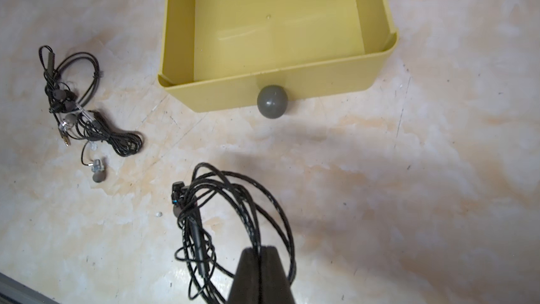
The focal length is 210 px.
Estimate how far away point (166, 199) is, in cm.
22.5
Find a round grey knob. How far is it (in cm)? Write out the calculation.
Position in the image: (273, 99)
Endpoints: (257, 102), (287, 102)
Size in the image = 287 - 257 = 30 px
Real size ≈ 2.7 cm
Distance from the camera = focal length × real size / size in the image = 210 × 2.7 / 30 = 18.9 cm
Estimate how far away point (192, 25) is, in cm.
25.7
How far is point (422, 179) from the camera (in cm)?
18.2
